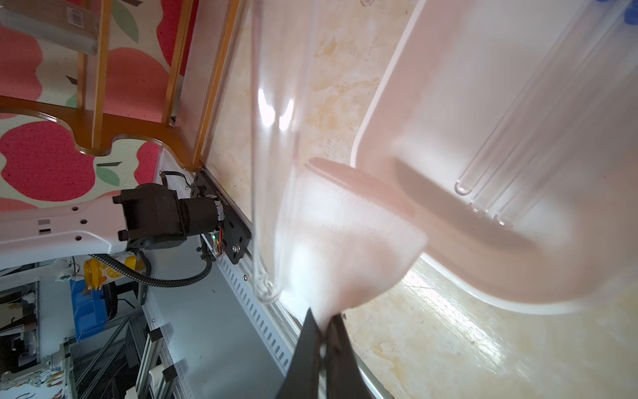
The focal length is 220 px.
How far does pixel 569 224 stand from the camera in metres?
0.157

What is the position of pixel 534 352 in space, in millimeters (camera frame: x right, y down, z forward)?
(166, 116, 173)

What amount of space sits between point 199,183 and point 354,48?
1.242ft

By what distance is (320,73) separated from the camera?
28.1cm

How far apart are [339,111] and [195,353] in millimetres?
593

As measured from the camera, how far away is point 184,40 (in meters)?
0.460

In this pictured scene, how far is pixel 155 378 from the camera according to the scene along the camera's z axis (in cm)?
62.5

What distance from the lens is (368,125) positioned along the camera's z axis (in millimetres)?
178

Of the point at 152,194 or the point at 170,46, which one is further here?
the point at 170,46

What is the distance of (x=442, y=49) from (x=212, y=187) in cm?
41.1

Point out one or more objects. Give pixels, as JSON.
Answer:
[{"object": "cloth", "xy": [349, 238]}]

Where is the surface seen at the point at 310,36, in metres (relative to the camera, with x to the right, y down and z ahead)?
(-0.013, -0.186, 0.286)

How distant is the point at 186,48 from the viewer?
473 mm

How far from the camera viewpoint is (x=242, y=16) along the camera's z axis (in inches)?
14.55

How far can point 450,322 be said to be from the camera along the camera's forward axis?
0.206m

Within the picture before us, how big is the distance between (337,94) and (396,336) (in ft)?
0.855

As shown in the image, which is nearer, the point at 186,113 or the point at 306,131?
the point at 306,131

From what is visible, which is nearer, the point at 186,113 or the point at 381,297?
the point at 381,297
